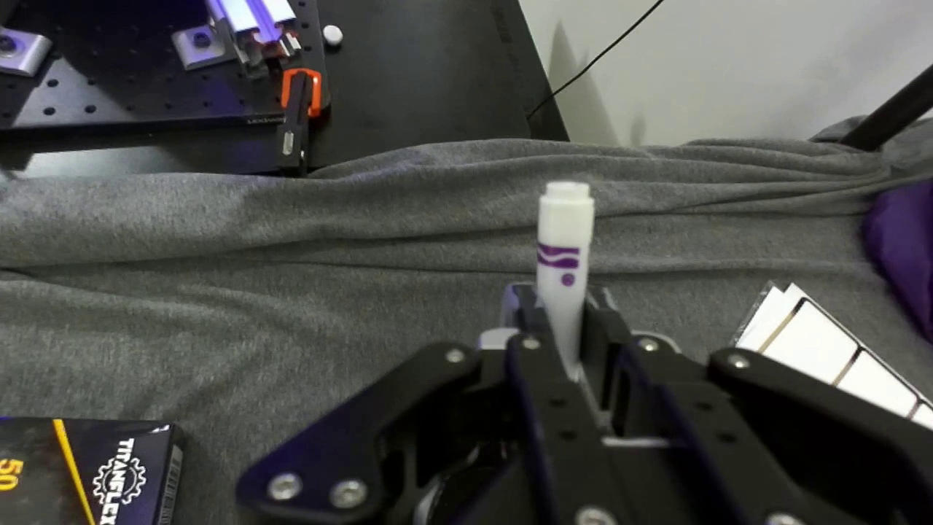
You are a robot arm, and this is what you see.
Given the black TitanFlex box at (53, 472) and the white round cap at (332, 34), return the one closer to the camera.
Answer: The black TitanFlex box
